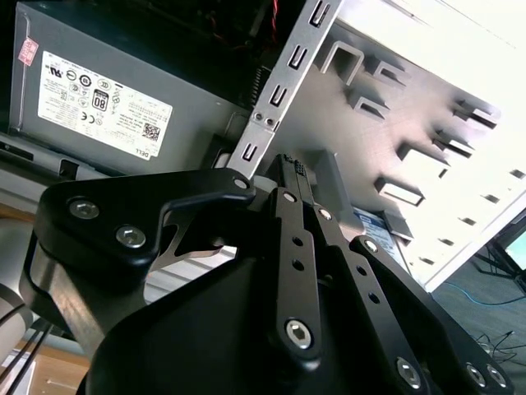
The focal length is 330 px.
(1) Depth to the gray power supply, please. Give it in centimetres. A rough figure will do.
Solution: 19
